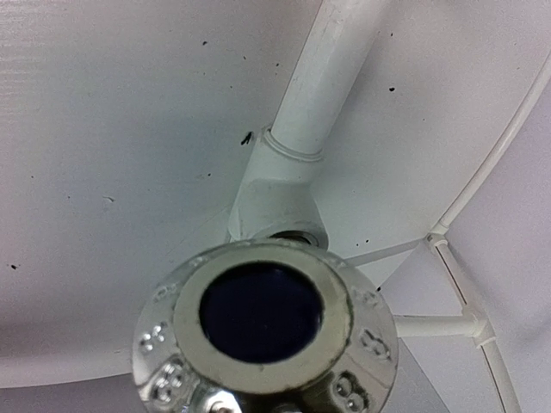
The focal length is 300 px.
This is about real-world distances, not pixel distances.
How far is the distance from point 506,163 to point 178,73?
0.48m

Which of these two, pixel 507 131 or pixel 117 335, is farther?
pixel 507 131

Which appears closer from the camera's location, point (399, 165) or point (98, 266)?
point (98, 266)

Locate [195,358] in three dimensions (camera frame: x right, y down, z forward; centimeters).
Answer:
(-1.8, 3.7, 6.5)

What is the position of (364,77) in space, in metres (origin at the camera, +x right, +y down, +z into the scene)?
(0.053, -0.072, 0.148)

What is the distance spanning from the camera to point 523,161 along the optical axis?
33.5 cm

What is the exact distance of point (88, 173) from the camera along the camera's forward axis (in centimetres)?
11.4

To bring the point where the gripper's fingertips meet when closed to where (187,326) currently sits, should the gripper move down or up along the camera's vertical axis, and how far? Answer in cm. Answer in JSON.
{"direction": "up", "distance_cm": 2.0}

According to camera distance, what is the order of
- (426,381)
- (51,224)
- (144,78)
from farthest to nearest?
1. (426,381)
2. (51,224)
3. (144,78)

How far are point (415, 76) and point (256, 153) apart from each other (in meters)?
0.12

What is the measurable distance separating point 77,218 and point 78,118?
55 millimetres

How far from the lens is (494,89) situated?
224 mm

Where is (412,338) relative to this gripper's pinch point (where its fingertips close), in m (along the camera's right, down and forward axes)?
(0.293, 0.218, 0.427)

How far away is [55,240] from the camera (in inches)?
5.05

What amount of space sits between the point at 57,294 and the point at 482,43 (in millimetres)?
362

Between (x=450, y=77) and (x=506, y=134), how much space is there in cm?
25.3

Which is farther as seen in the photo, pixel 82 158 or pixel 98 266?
pixel 98 266

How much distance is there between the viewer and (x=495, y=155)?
0.35 metres

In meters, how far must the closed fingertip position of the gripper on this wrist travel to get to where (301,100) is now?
0.10

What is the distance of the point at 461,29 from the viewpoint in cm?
14.9

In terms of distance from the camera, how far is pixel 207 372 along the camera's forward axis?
2.45 inches

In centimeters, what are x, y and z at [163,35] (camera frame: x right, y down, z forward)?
(-3.8, -6.2, 9.0)

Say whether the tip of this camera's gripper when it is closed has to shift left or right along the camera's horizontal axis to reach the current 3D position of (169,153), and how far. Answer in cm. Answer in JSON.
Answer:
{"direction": "left", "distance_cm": 4.8}

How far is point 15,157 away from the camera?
0.294 ft

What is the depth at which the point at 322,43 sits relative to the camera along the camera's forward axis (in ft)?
0.32

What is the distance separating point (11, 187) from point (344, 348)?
143mm

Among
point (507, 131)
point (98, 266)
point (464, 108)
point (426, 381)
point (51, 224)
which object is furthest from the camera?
point (426, 381)
